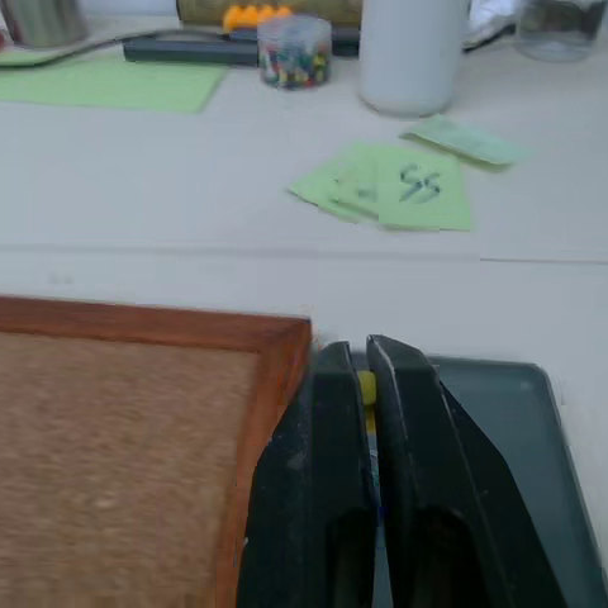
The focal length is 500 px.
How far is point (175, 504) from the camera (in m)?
0.147
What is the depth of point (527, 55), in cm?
46.8
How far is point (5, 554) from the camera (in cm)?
13.6
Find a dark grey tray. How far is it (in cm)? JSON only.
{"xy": [508, 418], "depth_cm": 17.8}
